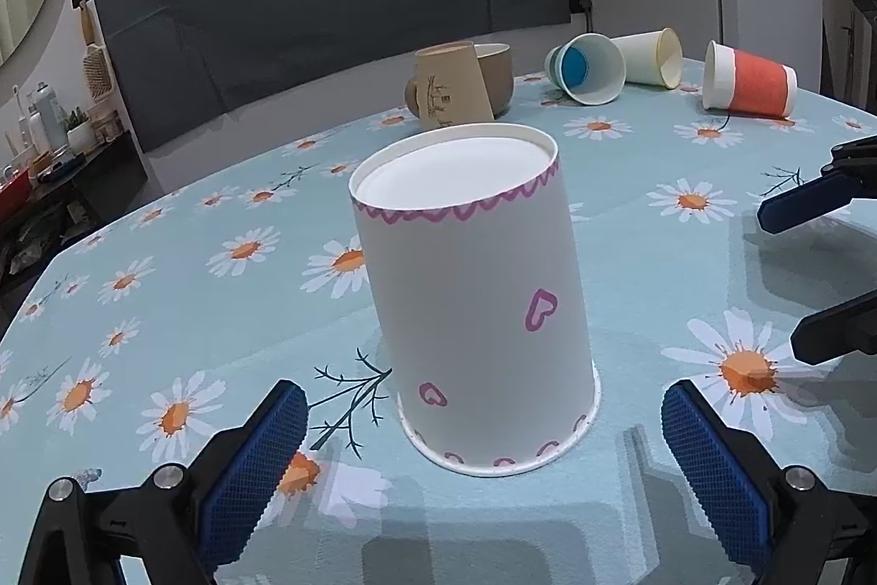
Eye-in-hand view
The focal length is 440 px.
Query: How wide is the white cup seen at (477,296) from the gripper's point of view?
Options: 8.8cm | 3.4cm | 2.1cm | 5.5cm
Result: 5.5cm
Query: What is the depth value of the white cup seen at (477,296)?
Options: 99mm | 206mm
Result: 99mm
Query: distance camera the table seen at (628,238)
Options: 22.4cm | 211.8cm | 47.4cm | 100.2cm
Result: 22.4cm
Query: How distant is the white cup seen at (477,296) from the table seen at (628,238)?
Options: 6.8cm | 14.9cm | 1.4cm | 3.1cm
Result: 14.9cm
